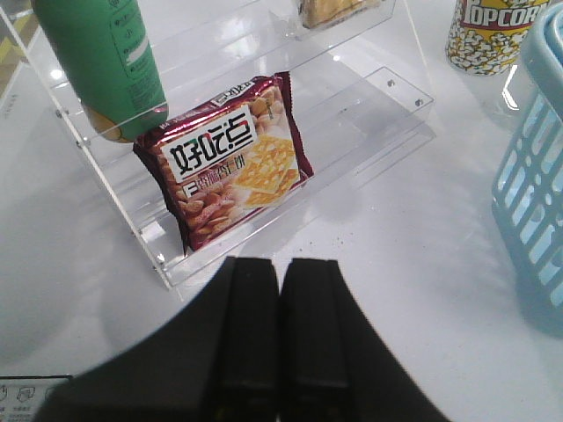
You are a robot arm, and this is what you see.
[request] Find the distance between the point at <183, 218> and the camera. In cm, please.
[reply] Its depth is about 37.0 cm.
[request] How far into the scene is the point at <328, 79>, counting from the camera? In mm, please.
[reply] 566 mm from the camera.
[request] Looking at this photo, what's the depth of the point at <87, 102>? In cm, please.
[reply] Close to 33.4 cm.
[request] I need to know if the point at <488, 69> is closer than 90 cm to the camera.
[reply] Yes.
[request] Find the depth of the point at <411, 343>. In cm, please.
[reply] It's roughly 36.1 cm from the lens.
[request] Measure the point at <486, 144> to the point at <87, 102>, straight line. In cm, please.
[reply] My estimate is 41.0 cm.
